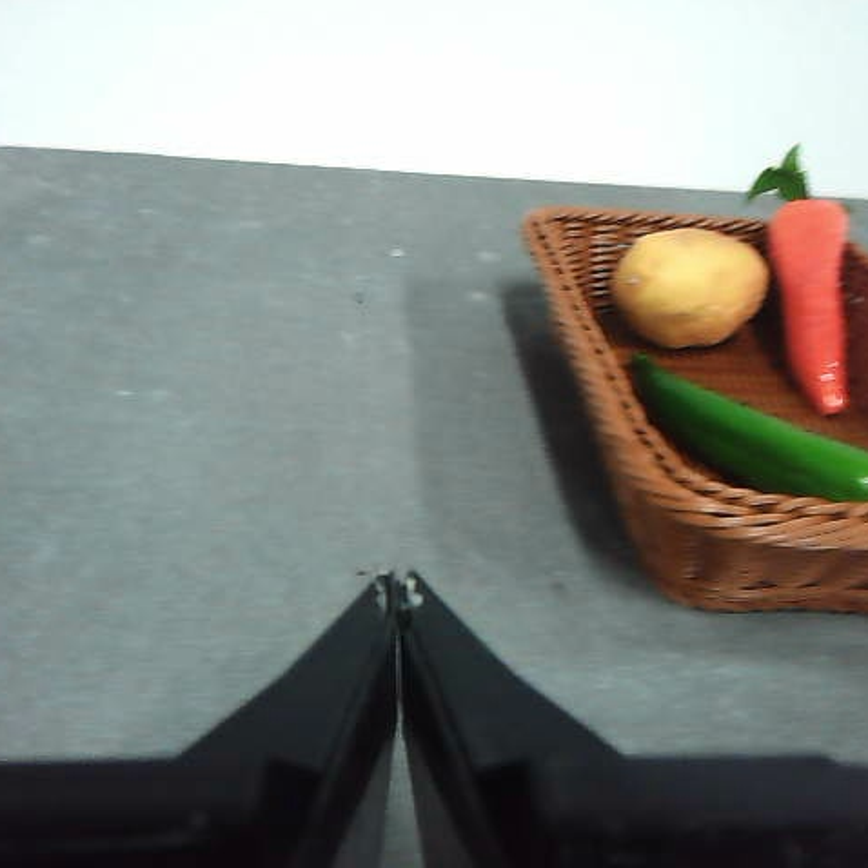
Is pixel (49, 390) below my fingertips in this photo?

No.

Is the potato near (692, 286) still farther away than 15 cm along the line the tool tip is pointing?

Yes.

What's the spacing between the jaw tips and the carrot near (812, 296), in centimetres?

37.7

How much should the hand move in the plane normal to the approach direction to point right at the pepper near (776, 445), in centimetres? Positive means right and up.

(14.8, -4.7)

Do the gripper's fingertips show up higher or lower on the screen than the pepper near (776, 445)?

Lower.

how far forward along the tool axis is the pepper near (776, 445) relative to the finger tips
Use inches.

7.4

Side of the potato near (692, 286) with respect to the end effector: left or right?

right

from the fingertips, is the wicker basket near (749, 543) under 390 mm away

Yes.

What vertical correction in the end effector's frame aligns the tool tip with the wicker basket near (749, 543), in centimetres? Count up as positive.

-4.6

